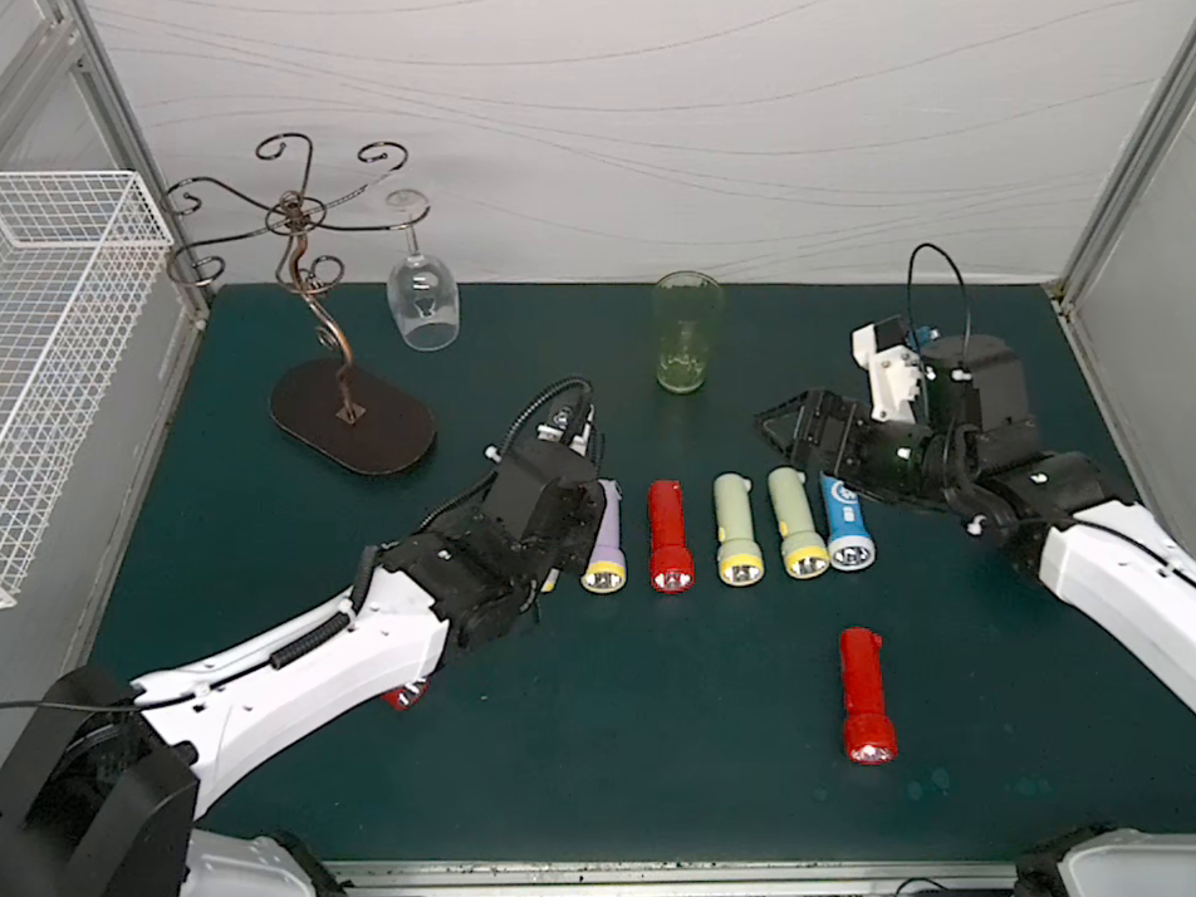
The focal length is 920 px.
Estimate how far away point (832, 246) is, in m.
1.23
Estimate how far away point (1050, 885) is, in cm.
66.7
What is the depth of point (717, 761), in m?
0.85
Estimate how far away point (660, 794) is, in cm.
83.0
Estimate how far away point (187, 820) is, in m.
0.42
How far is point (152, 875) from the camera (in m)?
0.42
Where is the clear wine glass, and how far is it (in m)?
(426, 293), 0.915 m
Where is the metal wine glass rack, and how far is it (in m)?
(299, 220), 0.864 m
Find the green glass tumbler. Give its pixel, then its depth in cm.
(684, 303), 106.0 cm
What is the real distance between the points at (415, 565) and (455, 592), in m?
0.04
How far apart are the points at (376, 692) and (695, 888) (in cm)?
39.4
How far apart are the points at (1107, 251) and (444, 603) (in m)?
1.02
